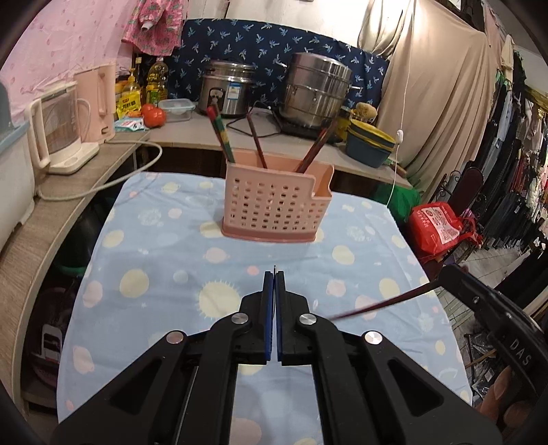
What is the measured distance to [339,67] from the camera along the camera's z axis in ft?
2.06

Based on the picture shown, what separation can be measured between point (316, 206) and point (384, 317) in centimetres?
23.5

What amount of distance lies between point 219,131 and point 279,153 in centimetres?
43.2

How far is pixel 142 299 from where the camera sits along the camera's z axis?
0.25m

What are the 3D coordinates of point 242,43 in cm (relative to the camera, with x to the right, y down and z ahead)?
(-16.4, -92.1, 78.7)

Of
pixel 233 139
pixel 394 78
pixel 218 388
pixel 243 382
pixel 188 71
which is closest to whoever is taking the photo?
pixel 218 388

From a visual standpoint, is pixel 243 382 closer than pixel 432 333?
Yes

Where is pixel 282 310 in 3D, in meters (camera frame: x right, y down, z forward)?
(0.003, 0.038, 0.086)

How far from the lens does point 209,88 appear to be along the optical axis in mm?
724

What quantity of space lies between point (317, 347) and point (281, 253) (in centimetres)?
31.6

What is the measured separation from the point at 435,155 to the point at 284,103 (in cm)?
103.0

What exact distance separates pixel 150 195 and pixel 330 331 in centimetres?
46.8

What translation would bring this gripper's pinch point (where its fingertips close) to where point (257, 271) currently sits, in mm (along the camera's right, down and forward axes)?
(-27, 46, 208)

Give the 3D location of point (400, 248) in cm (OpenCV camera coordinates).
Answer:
(32.3, 6.7, 46.7)

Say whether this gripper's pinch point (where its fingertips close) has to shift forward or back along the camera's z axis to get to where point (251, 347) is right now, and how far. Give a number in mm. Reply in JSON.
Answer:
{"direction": "back", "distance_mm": 65}

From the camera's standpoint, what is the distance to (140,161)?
659mm

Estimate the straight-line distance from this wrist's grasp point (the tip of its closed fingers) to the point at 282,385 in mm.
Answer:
188

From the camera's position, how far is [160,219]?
0.37 metres

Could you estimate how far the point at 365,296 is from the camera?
1.106 feet

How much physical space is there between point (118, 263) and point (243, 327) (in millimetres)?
325

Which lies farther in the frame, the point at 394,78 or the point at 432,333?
the point at 394,78

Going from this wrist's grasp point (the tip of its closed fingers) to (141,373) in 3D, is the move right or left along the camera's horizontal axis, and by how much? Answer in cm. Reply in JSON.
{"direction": "left", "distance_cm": 4.2}

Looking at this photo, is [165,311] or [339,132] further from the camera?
[339,132]

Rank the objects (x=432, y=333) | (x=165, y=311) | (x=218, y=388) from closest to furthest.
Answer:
(x=218, y=388), (x=165, y=311), (x=432, y=333)

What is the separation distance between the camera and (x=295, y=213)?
36.3 centimetres

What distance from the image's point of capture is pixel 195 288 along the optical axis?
0.947ft

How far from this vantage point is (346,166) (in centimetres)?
71.4
